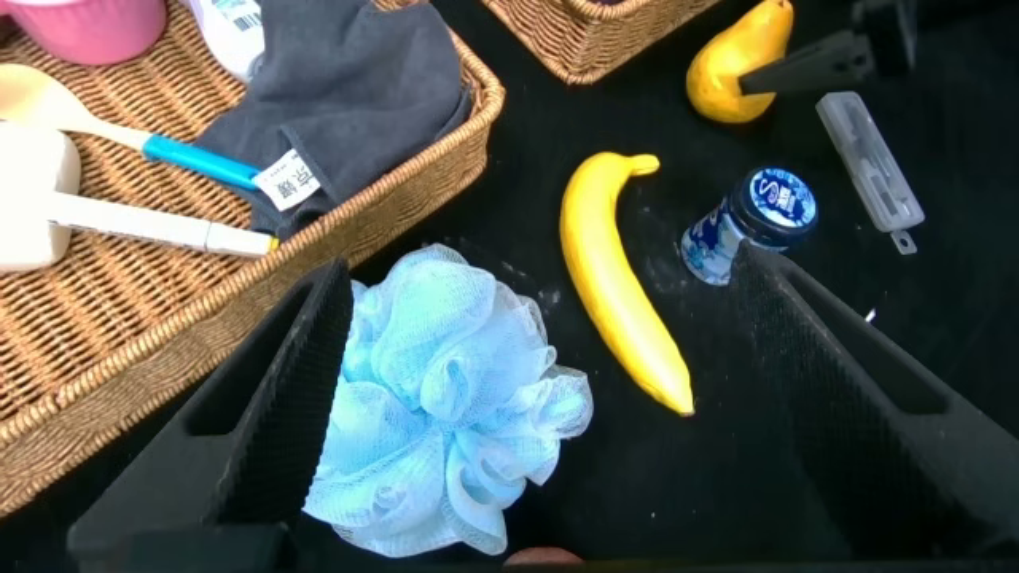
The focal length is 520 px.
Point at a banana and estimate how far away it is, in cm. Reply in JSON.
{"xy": [634, 335], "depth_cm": 30.8}
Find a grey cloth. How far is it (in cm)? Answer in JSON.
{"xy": [355, 96], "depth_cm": 31.1}
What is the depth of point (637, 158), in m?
0.370
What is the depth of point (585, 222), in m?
0.328
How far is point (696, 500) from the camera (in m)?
0.303
